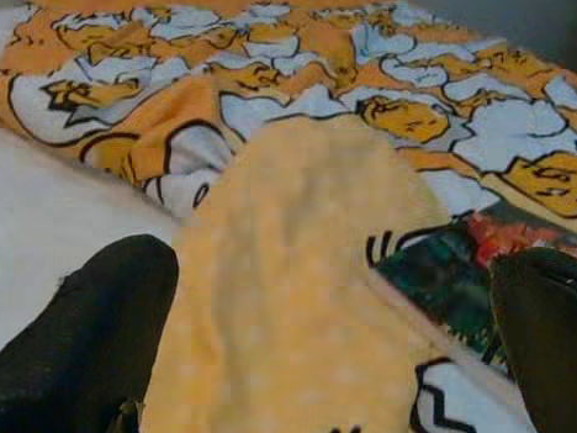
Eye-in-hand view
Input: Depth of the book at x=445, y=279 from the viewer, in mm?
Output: Relative to the camera, the book at x=445, y=279 sits at a depth of 349 millimetres.
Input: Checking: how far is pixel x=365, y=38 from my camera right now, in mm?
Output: The depth of pixel x=365, y=38 is 893 millimetres.
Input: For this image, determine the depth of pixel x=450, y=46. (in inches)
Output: From where the picture was taken, pixel x=450, y=46 is about 36.1 inches away.
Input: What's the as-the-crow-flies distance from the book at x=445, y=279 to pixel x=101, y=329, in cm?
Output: The distance separating the book at x=445, y=279 and pixel x=101, y=329 is roughly 31.4 centimetres.
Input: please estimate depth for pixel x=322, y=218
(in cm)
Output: The range from the camera to pixel x=322, y=218 is 38.1 centimetres.
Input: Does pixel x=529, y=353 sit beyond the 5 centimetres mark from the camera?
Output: Yes.
